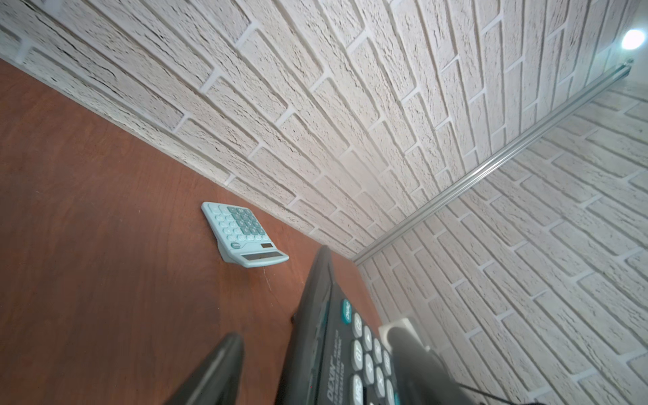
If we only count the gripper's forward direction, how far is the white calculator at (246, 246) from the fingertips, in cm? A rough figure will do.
Still 25 centimeters.

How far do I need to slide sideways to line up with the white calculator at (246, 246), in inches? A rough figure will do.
Estimate: 5 inches left.

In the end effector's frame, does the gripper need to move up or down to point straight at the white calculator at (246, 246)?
Go down.

